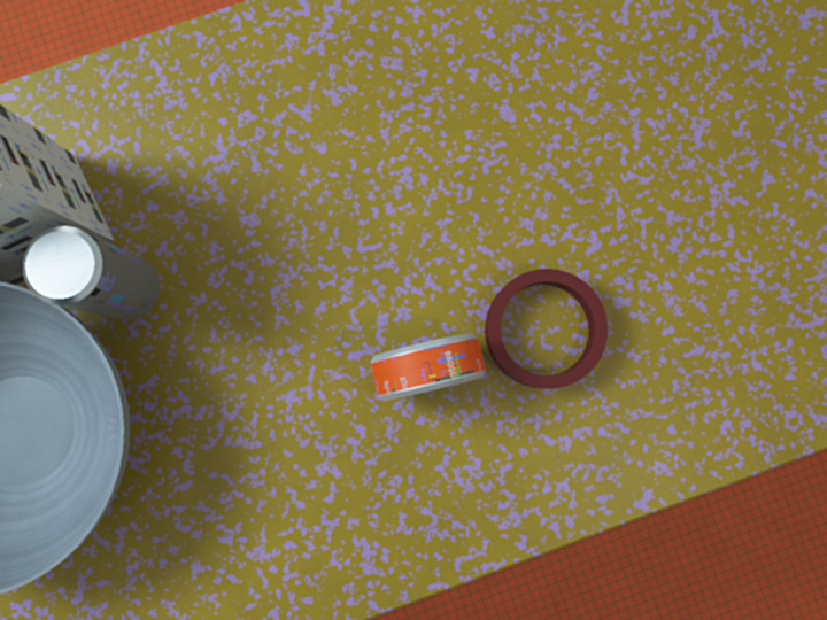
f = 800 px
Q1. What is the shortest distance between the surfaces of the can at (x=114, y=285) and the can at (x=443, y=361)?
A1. roughly 7.3 in

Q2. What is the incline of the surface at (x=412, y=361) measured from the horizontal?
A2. roughly 15 degrees

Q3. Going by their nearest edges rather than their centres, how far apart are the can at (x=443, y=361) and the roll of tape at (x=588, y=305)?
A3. roughly 0.5 in

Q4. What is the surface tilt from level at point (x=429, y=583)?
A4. roughly 0 degrees

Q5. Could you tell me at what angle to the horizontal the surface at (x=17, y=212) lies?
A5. roughly 90 degrees

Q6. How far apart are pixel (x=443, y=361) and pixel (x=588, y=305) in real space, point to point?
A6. roughly 5.6 in

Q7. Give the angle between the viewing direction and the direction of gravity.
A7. roughly 5 degrees

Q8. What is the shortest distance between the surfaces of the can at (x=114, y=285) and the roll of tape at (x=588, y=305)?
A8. roughly 10.6 in

